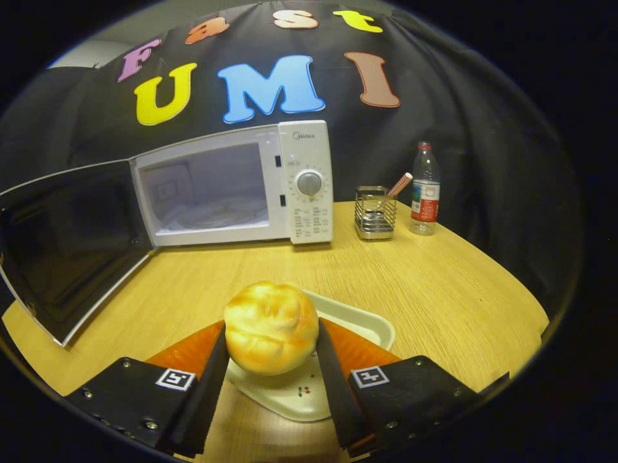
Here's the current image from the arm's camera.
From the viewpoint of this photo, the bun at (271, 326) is 11.0 centimeters away.
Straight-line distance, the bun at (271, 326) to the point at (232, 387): 10.7 centimeters.
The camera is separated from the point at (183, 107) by 53.0 centimeters.
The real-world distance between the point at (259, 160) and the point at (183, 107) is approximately 55.0 centimeters.
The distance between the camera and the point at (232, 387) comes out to 12.9 centimeters.
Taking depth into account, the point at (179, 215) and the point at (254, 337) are 41.9 centimeters apart.
